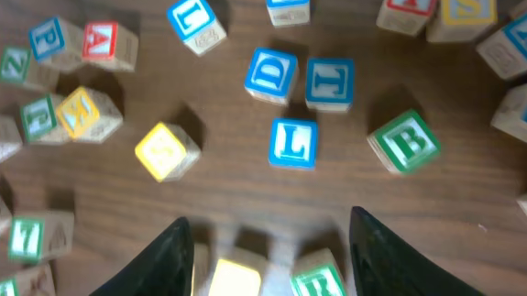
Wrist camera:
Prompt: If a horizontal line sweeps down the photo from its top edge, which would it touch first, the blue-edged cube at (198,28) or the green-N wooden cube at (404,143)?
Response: The blue-edged cube

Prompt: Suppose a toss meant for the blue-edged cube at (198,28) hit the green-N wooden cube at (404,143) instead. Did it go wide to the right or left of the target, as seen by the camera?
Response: Right

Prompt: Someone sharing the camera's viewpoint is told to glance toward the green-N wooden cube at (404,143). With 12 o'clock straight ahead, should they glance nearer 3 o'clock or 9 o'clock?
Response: 3 o'clock

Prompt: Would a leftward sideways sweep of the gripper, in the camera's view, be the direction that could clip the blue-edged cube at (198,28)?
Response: Yes

